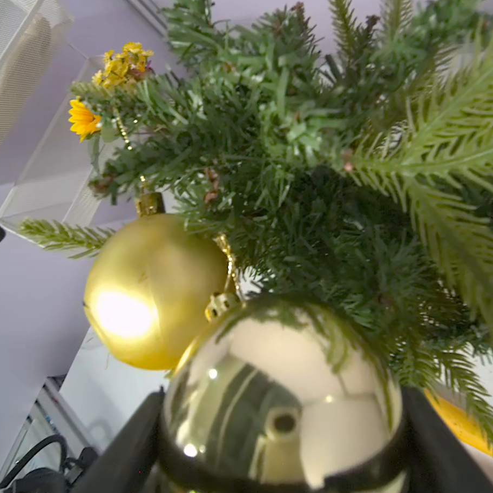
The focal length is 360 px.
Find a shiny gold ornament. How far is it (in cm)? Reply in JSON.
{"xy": [280, 420], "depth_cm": 7.0}
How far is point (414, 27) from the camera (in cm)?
11.8
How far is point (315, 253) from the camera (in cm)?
15.4
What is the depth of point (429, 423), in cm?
8.0
